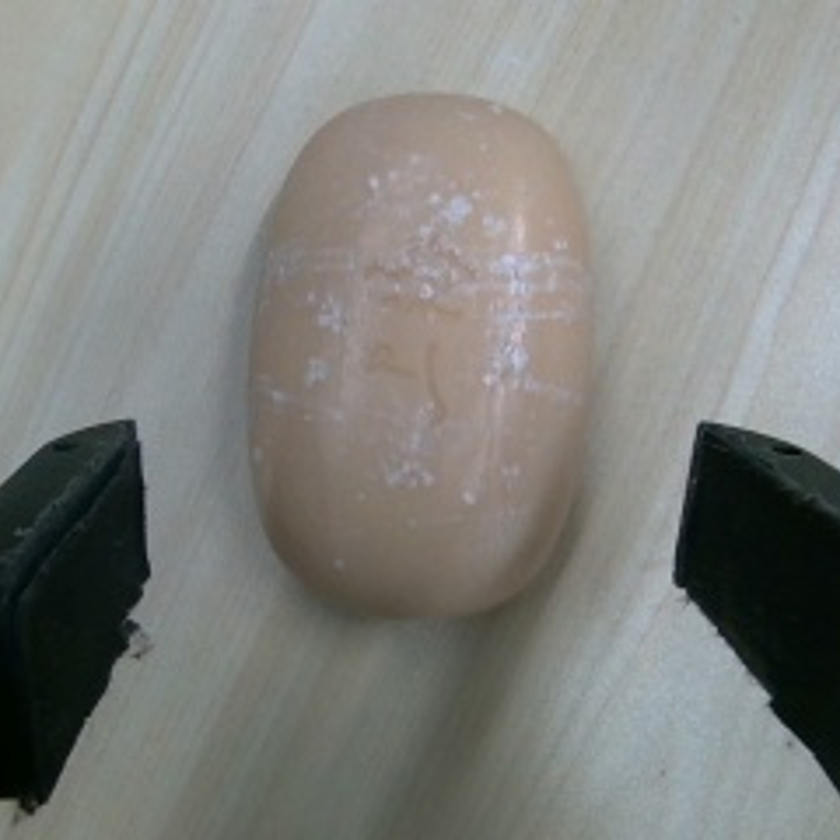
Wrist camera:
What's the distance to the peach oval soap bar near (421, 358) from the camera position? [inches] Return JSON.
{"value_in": 4.8}
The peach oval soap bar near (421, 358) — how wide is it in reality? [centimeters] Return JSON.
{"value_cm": 5.6}
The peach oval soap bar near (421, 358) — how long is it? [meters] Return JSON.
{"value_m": 0.088}
